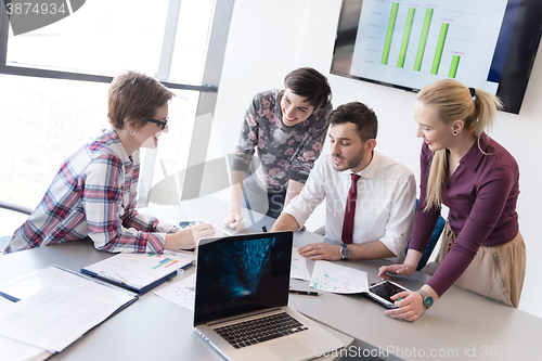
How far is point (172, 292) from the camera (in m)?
1.307
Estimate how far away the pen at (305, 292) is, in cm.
143.6
